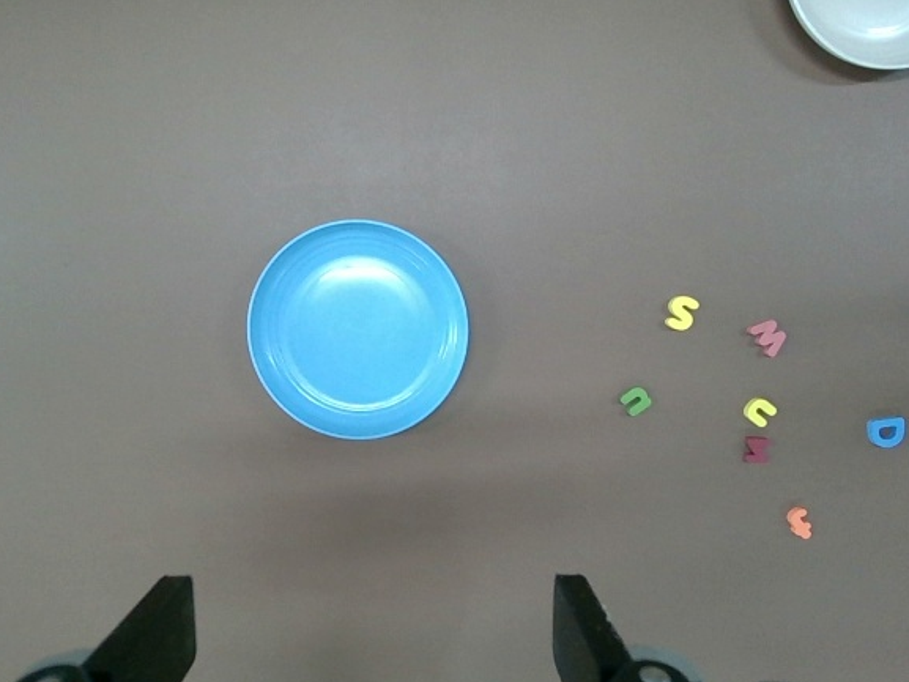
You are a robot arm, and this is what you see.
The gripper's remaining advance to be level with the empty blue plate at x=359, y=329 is 40.5 centimetres.
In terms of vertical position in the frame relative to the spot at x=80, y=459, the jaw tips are further down.
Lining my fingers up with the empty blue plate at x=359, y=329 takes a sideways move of 4.1 centimetres left.
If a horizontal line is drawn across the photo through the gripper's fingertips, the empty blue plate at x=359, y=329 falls above it.
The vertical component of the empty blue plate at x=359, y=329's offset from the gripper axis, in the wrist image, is 5.3 centimetres up.
